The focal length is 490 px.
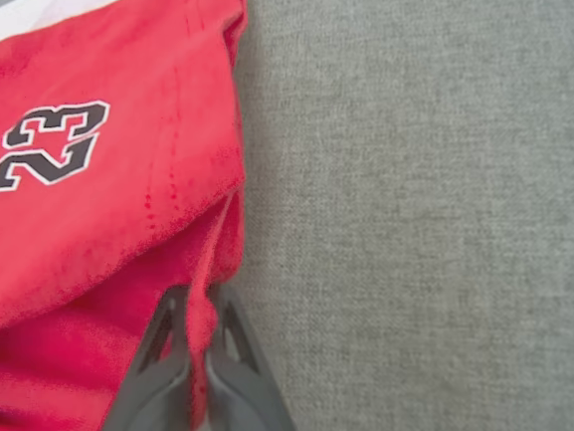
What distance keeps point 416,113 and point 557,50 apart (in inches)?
1.59

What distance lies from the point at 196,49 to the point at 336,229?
0.207ft

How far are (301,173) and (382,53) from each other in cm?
4.5

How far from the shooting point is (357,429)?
10.7cm

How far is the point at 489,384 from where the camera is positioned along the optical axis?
0.107 m

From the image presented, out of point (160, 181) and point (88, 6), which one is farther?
point (88, 6)

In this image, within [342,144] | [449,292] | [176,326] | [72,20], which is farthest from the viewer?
[72,20]

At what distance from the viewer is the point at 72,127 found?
0.129 meters

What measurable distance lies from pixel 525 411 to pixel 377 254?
4.5 cm

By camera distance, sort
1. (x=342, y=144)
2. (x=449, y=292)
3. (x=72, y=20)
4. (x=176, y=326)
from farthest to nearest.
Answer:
(x=72, y=20) → (x=342, y=144) → (x=449, y=292) → (x=176, y=326)

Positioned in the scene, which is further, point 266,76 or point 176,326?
point 266,76

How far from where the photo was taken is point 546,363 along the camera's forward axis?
107 millimetres

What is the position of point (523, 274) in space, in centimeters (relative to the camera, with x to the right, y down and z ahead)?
(5.2, 1.3, 11.6)

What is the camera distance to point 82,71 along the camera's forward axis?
0.496 feet

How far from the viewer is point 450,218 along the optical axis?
0.407 feet

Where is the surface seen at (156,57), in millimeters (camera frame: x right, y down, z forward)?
(-39, -48, 145)

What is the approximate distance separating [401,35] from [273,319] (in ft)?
0.304

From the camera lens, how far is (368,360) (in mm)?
113

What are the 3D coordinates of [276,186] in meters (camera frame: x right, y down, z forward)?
(-0.004, -0.008, 0.136)

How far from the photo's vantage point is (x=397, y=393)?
109mm

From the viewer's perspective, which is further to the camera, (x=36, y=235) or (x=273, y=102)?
(x=273, y=102)

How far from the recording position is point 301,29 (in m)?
0.162
